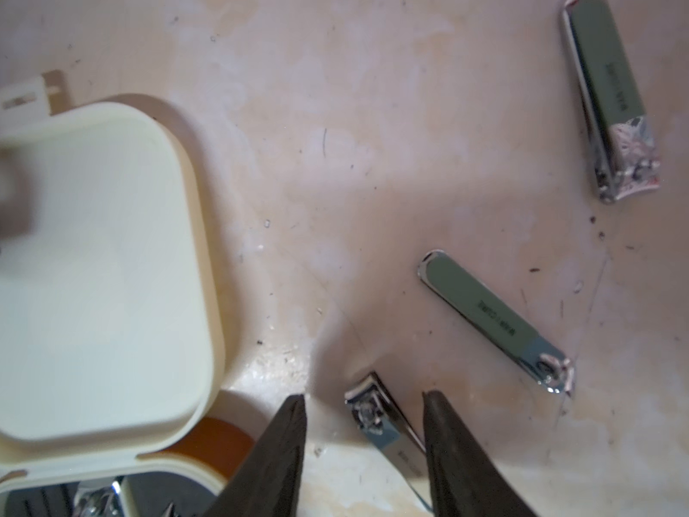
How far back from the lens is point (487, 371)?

10.2 cm

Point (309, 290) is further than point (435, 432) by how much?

2.1 cm

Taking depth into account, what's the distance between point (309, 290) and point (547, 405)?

9.3 cm

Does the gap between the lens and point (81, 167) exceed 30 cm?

Nope

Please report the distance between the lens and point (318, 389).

11.1 cm

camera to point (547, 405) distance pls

10.0 cm

